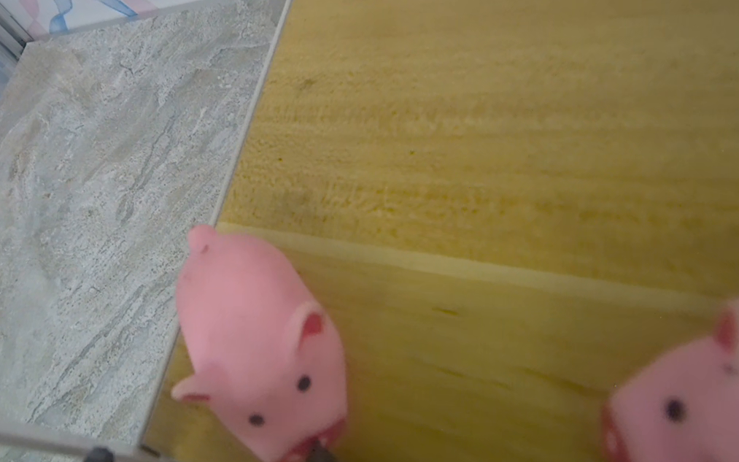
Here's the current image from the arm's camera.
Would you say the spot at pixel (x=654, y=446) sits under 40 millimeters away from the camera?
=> no
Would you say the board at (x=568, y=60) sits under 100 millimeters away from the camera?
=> no
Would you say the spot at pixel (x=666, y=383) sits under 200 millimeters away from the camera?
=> yes
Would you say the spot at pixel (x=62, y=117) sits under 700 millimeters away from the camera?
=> yes
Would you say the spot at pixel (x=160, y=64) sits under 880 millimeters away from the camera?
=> yes
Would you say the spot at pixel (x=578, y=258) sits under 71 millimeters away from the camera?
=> no
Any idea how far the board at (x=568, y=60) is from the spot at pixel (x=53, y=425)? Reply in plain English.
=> My estimate is 343 millimeters.
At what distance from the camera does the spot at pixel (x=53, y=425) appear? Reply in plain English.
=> It's about 296 millimeters away.
